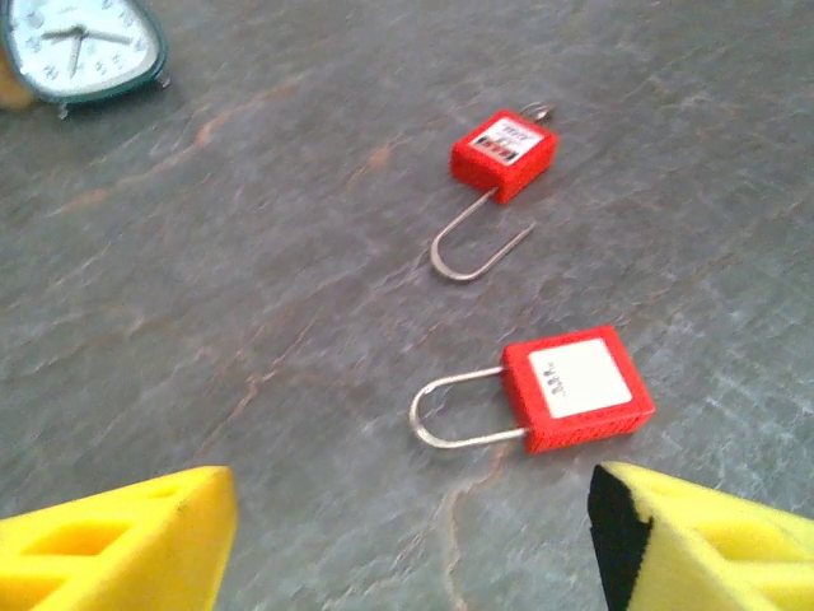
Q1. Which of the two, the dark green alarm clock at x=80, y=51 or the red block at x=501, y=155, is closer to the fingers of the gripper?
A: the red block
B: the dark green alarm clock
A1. A

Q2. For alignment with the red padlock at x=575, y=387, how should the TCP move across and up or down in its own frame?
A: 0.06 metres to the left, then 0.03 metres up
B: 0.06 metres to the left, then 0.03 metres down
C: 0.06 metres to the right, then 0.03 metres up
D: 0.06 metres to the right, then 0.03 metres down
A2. D

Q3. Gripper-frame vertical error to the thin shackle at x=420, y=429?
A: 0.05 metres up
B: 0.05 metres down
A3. B

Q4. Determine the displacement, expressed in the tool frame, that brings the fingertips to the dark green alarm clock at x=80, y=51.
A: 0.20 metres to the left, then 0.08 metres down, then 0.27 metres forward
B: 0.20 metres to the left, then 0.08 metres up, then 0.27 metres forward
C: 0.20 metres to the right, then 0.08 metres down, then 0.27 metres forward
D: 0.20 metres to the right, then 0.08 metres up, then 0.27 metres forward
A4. B

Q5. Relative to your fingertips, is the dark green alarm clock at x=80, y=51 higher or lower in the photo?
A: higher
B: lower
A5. A

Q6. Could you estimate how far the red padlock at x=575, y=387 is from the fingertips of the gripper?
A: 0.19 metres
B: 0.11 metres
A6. B

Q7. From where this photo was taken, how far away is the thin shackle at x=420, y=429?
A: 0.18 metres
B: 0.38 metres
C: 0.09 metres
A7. A

